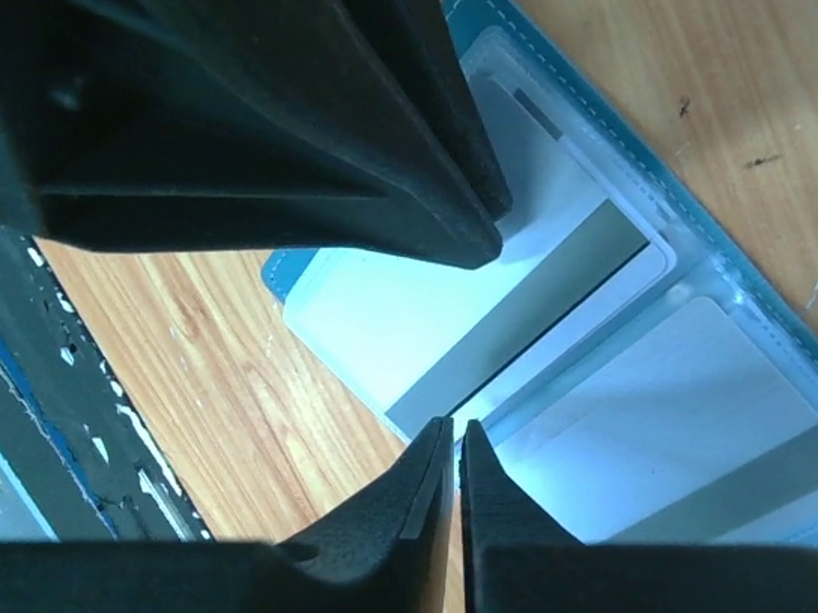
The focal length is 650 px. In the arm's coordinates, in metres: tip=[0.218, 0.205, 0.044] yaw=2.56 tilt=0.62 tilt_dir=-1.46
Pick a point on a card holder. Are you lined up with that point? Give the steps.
Card holder: pixel (686, 430)
Going straight down, the gripper lands at: (482, 403)
Gap right in the picture ~ 0.049 m
Gap up in the picture ~ 0.002 m
Picture right, in the arm's axes = (cos(yaw), sin(yaw)) = (cos(2.56), sin(2.56)) = (-0.836, 0.549)
Picture up, in the arm's axes = (-sin(yaw), cos(yaw)) = (-0.549, -0.836)
Move = gap right * picture right + gap up * picture up = 0.049 * (-0.836, 0.549) + 0.002 * (-0.549, -0.836) = (-0.042, 0.025) m
New position = tip + move = (0.218, 0.205) + (-0.042, 0.025) = (0.176, 0.230) m
Distance to move = sqrt((-0.042)**2 + 0.025**2) = 0.049 m
Lined up (within 0.02 m)? 0.049 >= 0.02, so no
